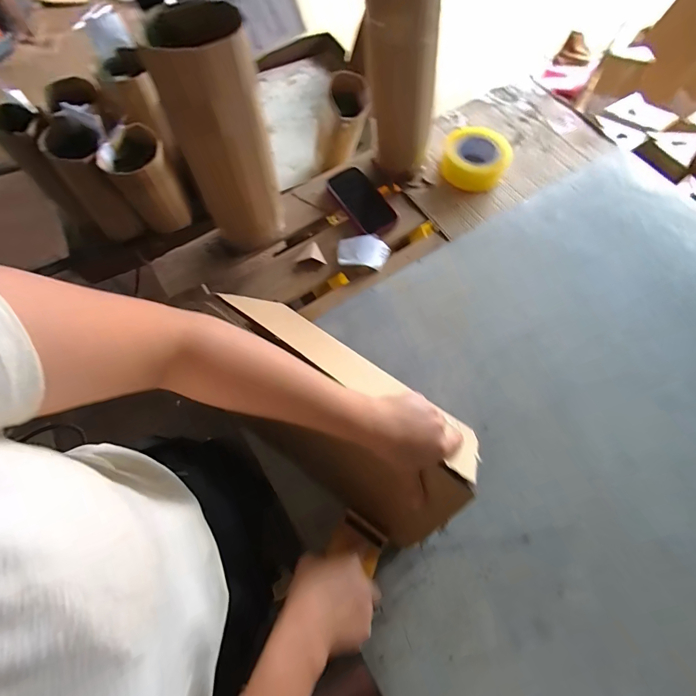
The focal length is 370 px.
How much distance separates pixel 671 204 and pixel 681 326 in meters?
0.271

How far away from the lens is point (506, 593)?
47.3 cm

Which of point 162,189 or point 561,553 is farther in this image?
point 162,189

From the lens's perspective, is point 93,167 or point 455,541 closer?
point 455,541

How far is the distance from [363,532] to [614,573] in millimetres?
322

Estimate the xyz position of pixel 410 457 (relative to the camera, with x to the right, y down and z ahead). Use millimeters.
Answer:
(60, 106, 357)

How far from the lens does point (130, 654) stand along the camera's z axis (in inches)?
6.06

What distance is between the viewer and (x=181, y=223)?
953 millimetres

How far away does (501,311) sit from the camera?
627mm

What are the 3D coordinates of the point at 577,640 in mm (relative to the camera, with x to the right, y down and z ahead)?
(285, 364, 457)

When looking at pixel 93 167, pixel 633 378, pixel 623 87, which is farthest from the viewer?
pixel 623 87

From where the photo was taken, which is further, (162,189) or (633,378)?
(162,189)

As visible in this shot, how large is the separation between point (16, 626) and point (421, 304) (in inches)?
22.89

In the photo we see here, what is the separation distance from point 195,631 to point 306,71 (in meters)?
1.628

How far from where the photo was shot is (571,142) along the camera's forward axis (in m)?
0.749

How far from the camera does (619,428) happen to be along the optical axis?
21.26 inches

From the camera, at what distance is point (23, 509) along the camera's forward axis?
0.147m

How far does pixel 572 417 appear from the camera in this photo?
1.822 ft

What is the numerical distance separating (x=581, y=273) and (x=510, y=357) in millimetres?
214

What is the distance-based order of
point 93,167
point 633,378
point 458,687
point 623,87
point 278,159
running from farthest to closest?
1. point 623,87
2. point 278,159
3. point 93,167
4. point 633,378
5. point 458,687

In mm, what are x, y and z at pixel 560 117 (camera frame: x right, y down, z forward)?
(453, -493, 782)

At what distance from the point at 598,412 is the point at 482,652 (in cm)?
36.4

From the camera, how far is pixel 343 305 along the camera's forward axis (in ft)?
2.059
